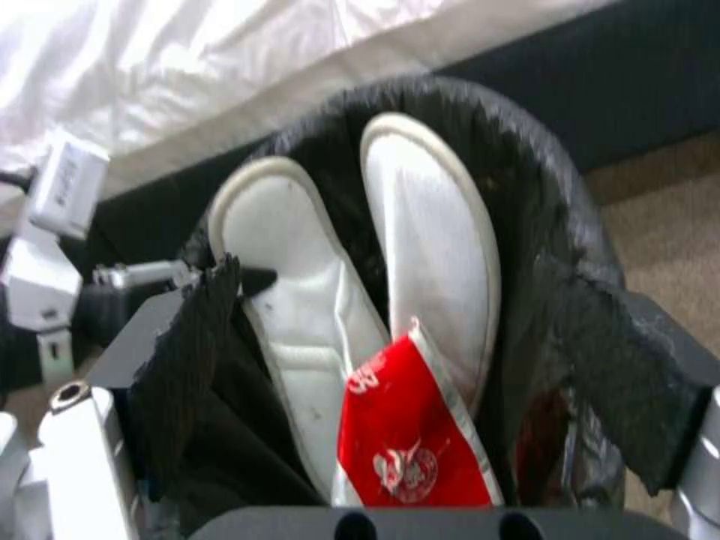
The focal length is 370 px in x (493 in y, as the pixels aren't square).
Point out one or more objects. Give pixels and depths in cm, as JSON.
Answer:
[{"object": "red-and-white cup", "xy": [405, 443], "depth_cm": 23.2}]

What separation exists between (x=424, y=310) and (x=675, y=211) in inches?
20.83

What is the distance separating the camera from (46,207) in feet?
0.62

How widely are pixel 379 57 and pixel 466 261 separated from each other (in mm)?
231

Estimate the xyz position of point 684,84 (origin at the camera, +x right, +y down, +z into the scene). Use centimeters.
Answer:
(37.6, -15.9, 42.4)

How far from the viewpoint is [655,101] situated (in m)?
0.44

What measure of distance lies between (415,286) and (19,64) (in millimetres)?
450

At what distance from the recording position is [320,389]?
291 millimetres

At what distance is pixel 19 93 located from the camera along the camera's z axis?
0.39 m

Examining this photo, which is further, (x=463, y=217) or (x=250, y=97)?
(x=250, y=97)

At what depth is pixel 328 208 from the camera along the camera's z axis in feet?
0.92

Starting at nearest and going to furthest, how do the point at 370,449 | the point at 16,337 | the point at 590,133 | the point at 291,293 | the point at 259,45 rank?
the point at 16,337 < the point at 370,449 < the point at 291,293 < the point at 259,45 < the point at 590,133

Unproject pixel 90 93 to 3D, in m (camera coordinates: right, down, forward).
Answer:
(-0.288, -0.138, 0.383)

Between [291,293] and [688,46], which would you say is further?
[688,46]

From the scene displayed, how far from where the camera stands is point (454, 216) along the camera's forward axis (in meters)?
0.20

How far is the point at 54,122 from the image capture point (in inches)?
15.65

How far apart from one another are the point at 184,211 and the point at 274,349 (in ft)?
0.92

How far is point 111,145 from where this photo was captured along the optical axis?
407mm
